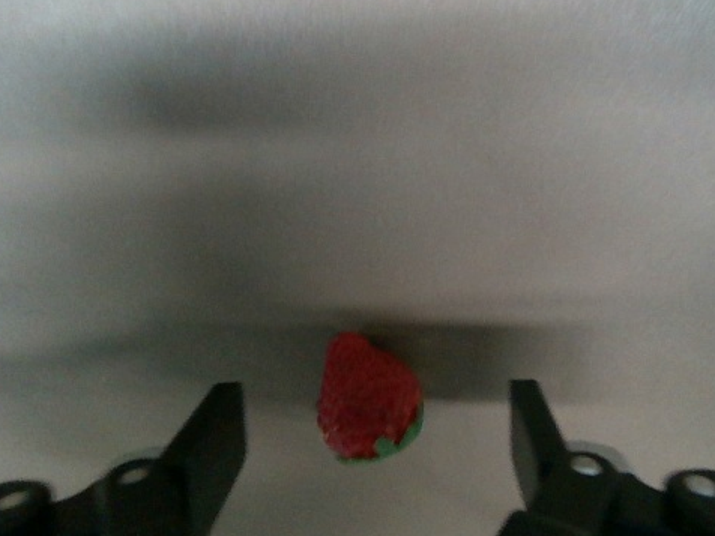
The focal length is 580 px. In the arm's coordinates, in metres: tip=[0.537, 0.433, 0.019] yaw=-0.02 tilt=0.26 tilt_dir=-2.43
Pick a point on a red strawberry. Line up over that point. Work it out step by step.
Red strawberry: at (370, 404)
Spot straight below the gripper: (377, 401)
Error right in the picture ≈ -0.001 m
Error up in the picture ≈ 0.000 m
Picture right, in the arm's axes = (cos(yaw), sin(yaw)) = (cos(-0.02), sin(-0.02)) = (1.000, -0.020)
Picture up, in the arm's axes = (-sin(yaw), cos(yaw)) = (0.020, 1.000)
Move = error right · picture right + error up · picture up = -0.001 · (1.000, -0.020) + 0.000 · (0.020, 1.000) = (-0.001, 0.000) m
Target = tip + move = (0.537, 0.433) + (-0.001, 0.000) = (0.536, 0.433) m
Distance to move = √((-0.001)² + 0.000²) = 0.001 m
Lined up before moving (within 0.02 m)? 0.001 < 0.02, so yes
